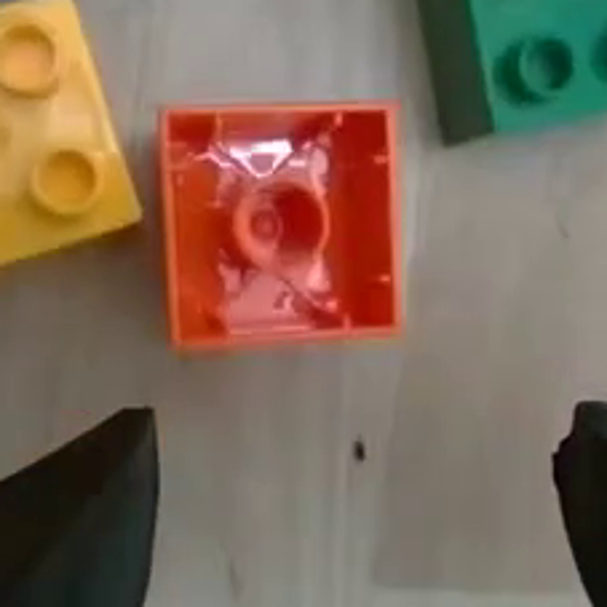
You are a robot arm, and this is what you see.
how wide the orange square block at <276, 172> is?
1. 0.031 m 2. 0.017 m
1. 0.031 m
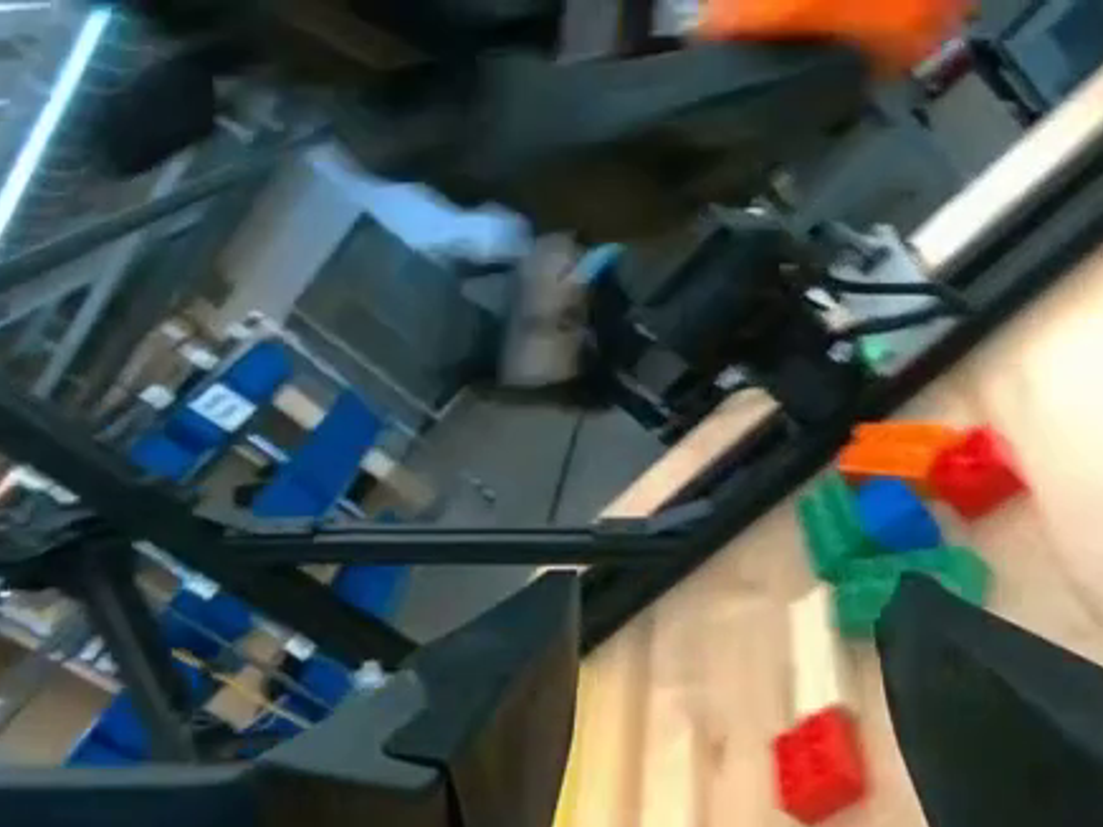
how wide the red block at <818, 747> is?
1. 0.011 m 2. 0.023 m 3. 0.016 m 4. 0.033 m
4. 0.033 m
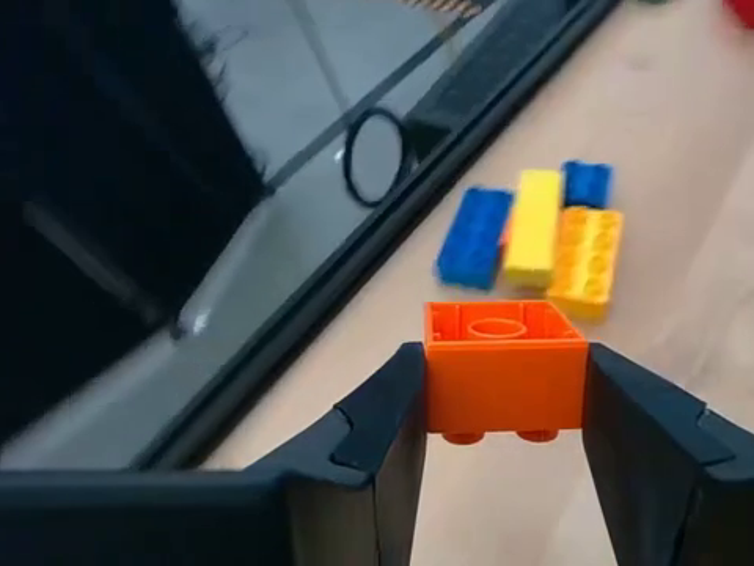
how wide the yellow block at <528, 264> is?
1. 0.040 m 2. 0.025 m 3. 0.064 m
2. 0.025 m
